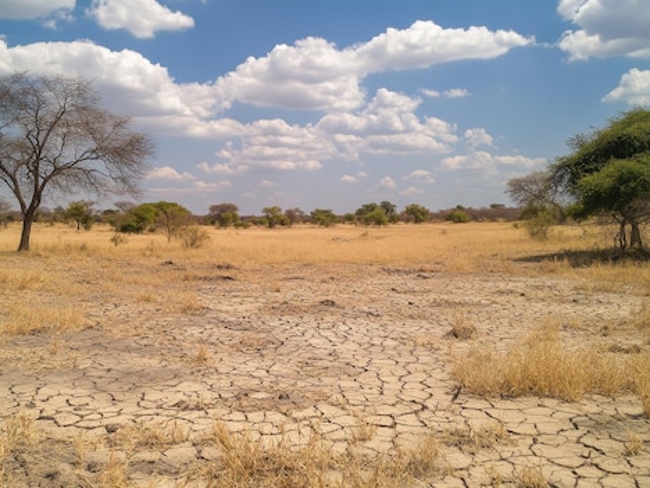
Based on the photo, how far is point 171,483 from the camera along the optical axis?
3.08 m

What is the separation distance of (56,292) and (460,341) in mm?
9225

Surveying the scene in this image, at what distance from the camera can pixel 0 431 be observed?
3589 mm

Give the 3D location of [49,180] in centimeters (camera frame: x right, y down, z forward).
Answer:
(-1260, -291, 2035)

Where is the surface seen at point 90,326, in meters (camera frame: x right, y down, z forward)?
(-3.96, 1.39, 7.58)

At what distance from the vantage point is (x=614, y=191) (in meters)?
17.0

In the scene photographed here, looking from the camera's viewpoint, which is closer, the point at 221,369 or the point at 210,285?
the point at 221,369

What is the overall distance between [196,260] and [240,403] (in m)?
15.4

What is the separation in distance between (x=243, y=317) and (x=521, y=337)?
4701 millimetres

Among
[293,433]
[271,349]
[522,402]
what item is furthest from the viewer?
[271,349]

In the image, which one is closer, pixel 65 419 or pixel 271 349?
pixel 65 419

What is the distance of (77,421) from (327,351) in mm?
3410

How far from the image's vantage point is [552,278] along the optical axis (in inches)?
551

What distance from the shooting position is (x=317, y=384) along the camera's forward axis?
5147 millimetres

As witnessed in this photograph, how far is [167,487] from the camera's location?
3027mm

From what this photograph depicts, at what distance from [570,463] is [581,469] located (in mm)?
85

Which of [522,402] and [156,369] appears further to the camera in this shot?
[156,369]

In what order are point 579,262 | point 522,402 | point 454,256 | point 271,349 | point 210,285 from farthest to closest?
point 454,256 → point 579,262 → point 210,285 → point 271,349 → point 522,402

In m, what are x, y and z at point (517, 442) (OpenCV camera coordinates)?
(1.51, 1.58, 3.85)

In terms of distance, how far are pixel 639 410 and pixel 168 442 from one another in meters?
4.13

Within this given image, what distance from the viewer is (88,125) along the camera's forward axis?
2015cm

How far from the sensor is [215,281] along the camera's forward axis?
531 inches

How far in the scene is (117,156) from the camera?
69.1ft
